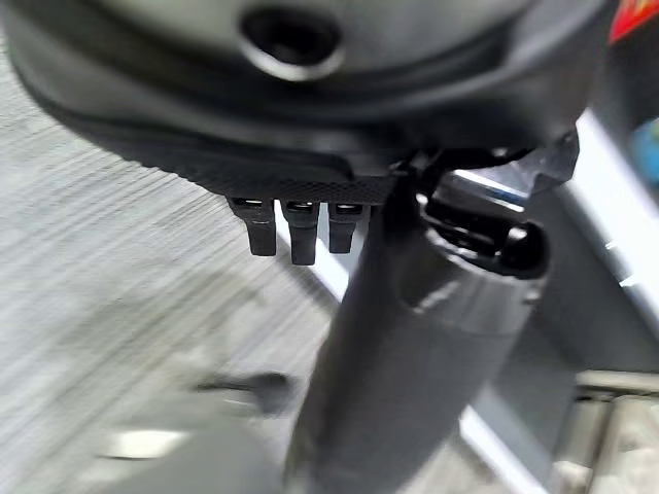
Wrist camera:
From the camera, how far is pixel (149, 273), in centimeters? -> around 58.4 centimeters
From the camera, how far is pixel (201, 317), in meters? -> around 0.600 meters
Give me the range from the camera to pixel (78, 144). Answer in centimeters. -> around 58.1 centimeters
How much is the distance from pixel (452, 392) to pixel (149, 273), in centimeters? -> around 64.1 centimeters
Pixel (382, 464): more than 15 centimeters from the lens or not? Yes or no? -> no
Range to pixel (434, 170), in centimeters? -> around 6.4 centimeters
